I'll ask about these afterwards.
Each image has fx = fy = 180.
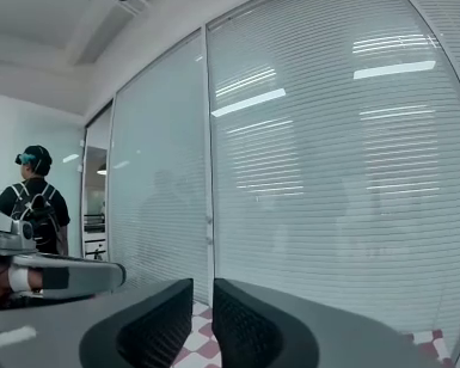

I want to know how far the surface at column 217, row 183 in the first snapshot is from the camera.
80.9 cm.
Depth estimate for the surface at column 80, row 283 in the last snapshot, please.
9.9 cm.
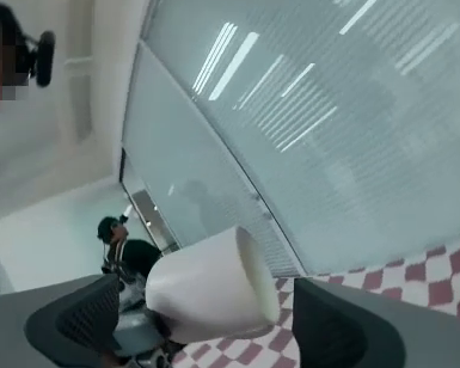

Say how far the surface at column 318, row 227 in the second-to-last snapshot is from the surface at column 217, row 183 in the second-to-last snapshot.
44.5 cm.
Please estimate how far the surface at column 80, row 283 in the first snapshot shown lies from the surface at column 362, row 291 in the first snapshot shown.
73.3 cm.
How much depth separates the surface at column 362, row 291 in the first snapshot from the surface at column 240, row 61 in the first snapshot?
32.9 cm.
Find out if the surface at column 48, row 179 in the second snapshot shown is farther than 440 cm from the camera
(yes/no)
No.
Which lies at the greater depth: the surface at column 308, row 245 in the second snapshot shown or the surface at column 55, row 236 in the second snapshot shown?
The surface at column 55, row 236 in the second snapshot shown.
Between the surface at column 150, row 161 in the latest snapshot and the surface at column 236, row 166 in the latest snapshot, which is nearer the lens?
The surface at column 236, row 166 in the latest snapshot.
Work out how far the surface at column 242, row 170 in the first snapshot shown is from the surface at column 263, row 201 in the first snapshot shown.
15.9 cm.
